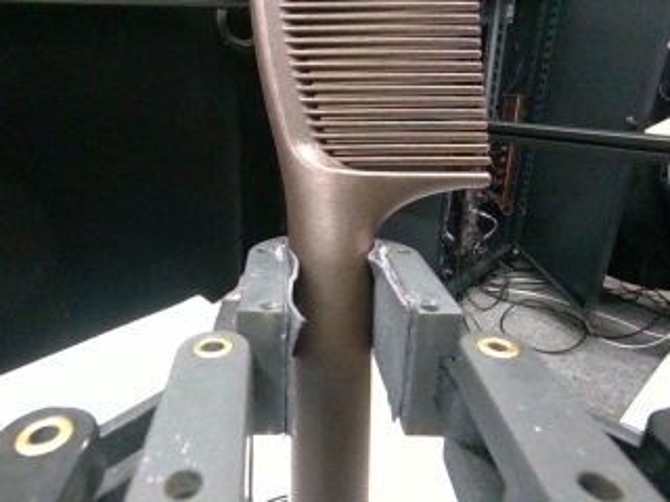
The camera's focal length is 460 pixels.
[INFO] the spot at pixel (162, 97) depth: 84 centimeters.
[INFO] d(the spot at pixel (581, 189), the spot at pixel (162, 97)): 126 centimeters.
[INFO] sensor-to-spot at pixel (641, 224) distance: 156 centimeters.
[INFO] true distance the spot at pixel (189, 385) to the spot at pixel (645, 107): 142 centimeters.
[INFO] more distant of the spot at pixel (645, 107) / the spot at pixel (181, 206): The spot at pixel (645, 107).
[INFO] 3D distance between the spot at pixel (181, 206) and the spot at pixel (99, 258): 21 centimeters.
